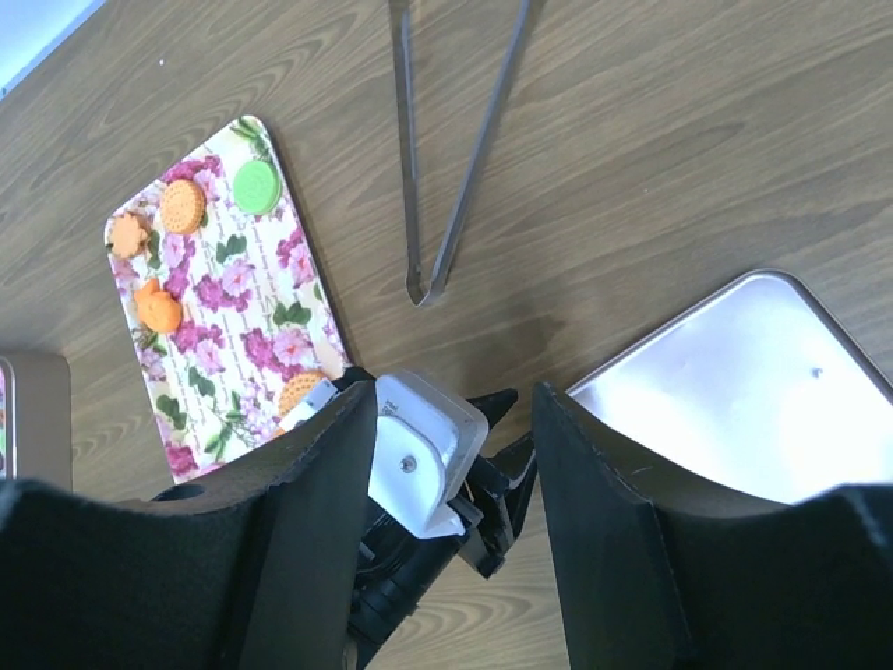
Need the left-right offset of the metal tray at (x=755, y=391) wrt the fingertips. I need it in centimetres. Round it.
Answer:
Right 18 centimetres.
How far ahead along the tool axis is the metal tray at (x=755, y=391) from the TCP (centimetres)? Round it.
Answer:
10 centimetres.
